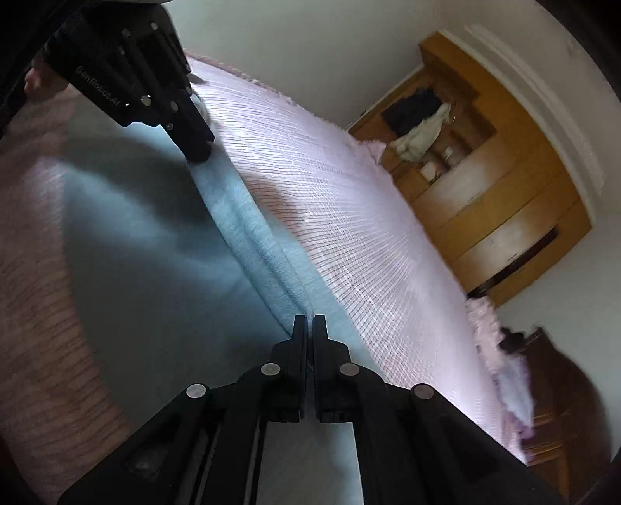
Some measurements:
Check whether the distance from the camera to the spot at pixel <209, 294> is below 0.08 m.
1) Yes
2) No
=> 2
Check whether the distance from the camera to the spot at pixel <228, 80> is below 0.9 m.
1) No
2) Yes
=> 2
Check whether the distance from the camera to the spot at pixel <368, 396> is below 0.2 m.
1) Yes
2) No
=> 1
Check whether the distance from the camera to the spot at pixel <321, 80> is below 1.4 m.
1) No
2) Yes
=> 1
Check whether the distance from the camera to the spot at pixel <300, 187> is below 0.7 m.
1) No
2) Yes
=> 2
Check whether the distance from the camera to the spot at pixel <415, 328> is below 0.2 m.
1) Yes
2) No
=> 2
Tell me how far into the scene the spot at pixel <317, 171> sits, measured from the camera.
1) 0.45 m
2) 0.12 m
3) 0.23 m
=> 1
